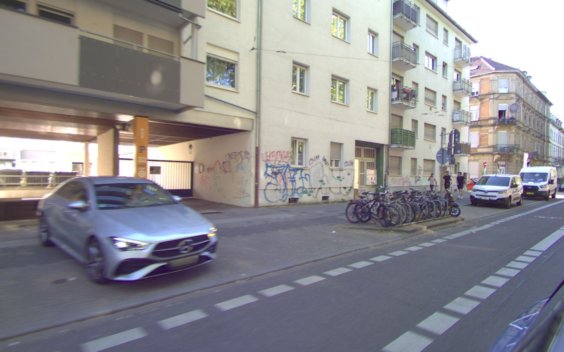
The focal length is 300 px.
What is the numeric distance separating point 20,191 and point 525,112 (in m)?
58.4

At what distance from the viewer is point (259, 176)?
12.8 metres

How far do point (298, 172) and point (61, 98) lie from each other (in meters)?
9.38

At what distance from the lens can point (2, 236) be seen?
6560 millimetres

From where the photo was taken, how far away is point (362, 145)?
18673mm

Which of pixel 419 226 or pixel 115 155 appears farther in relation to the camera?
pixel 115 155

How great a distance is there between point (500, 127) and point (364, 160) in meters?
32.5

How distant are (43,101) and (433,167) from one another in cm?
2502

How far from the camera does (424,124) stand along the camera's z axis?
23.1m

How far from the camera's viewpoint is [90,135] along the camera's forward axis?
15433 mm

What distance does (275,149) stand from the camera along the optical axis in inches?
523

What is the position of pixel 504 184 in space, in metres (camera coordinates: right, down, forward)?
(12.12, 0.42, 16.66)

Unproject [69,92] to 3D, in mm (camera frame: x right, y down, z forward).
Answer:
(-6054, -2278, 8481)

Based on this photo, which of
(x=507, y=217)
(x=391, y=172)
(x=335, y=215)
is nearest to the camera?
(x=335, y=215)

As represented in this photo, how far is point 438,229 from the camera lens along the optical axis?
9.42m

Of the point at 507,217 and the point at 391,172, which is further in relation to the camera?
the point at 391,172

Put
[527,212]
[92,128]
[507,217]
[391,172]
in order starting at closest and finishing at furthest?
[507,217]
[92,128]
[527,212]
[391,172]

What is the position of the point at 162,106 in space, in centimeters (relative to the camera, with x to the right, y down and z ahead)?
(-406, -228, 1014)

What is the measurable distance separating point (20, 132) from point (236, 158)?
11075 mm

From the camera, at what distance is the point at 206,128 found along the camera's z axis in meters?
12.6

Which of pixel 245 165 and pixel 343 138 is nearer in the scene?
pixel 245 165

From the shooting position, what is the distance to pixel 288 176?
13.8 m

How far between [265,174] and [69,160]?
37.1m
